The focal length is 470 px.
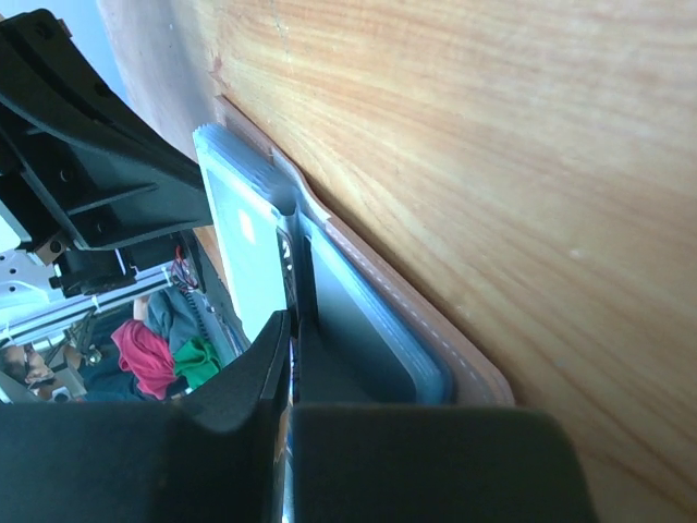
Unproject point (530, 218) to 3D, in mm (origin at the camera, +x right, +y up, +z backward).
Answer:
(24, 6, -63)

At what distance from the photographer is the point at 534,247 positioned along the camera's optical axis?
64mm

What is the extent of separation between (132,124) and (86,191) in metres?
0.040

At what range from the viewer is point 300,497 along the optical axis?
29mm

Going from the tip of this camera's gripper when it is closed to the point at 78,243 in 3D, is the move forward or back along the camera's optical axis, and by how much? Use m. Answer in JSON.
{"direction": "forward", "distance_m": 0.072}

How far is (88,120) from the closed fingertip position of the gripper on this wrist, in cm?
12.9

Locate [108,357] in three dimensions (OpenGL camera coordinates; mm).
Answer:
(-525, -211, -982)

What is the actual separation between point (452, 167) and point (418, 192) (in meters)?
0.011

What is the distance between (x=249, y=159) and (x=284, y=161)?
0.054 feet

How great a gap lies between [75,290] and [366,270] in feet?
1.592

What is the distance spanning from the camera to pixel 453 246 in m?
0.080

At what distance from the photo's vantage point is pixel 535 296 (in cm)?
6.7

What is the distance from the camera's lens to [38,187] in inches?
7.82

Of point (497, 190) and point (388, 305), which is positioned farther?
point (388, 305)

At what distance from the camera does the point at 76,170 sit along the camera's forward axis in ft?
0.674

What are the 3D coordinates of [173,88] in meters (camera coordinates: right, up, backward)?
(-0.108, 0.107, -0.280)

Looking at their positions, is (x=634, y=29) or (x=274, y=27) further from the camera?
(x=274, y=27)

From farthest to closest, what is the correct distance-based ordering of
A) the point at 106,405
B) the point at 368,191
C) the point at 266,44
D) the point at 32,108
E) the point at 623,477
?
the point at 32,108 > the point at 266,44 > the point at 368,191 > the point at 623,477 > the point at 106,405

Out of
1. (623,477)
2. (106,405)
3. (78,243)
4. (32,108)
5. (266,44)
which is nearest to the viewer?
(106,405)

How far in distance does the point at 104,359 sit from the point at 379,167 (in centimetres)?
105.8

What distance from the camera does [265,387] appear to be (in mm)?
85

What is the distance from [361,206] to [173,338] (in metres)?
0.895

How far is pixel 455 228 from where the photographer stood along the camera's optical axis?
0.254 feet

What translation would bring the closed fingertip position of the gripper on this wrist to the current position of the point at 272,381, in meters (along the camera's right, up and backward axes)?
(0.003, -0.004, 0.061)

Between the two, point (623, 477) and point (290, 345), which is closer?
point (623, 477)

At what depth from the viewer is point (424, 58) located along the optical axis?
7.0cm

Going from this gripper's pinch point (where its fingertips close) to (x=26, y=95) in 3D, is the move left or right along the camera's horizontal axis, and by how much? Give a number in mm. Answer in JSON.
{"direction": "left", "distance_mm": 111}
